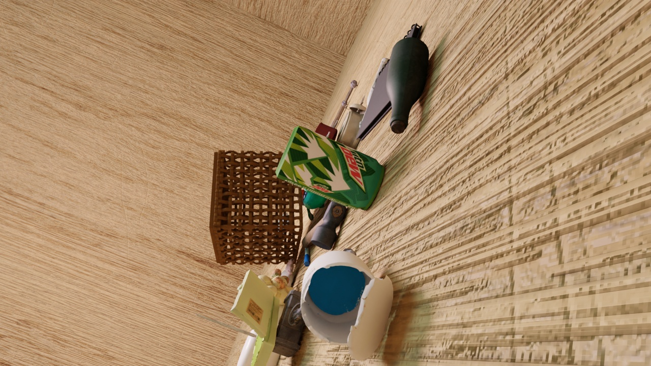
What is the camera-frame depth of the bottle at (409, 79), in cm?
63.5
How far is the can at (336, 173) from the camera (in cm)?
68.8
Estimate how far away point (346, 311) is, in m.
0.387
